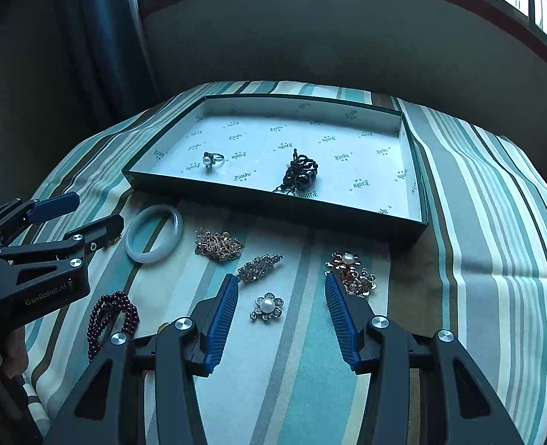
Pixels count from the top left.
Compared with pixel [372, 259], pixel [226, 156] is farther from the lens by 4.1 inches.
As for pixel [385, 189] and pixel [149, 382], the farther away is pixel [385, 189].
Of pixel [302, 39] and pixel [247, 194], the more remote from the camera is pixel [302, 39].
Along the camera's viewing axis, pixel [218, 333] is 3.2 inches out.
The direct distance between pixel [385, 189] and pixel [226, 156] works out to 7.7 inches.
